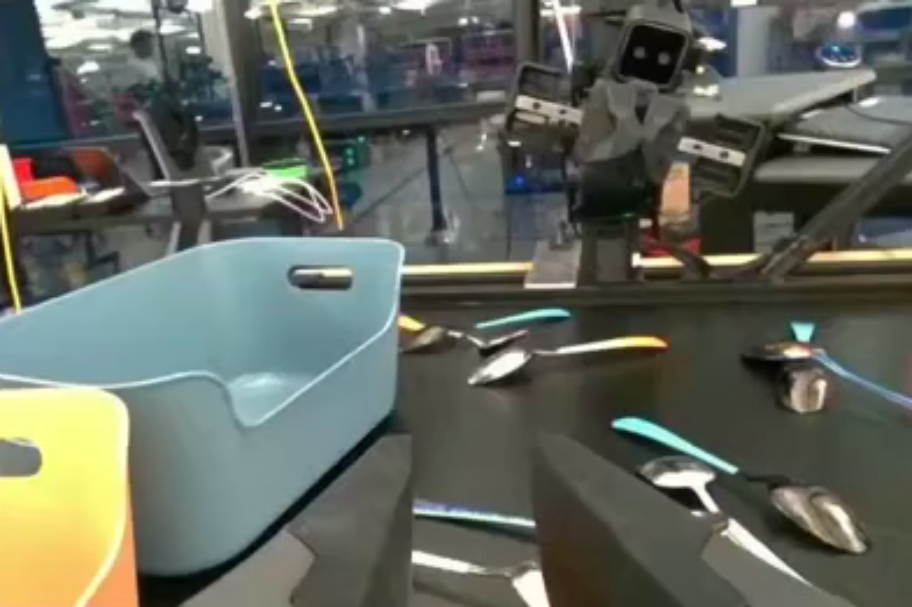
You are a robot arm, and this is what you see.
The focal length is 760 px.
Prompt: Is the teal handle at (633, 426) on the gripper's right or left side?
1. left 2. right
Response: 2. right

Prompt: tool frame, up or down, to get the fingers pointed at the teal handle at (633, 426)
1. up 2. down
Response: 2. down

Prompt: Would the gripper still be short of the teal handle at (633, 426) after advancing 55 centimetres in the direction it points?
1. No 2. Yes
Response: 1. No

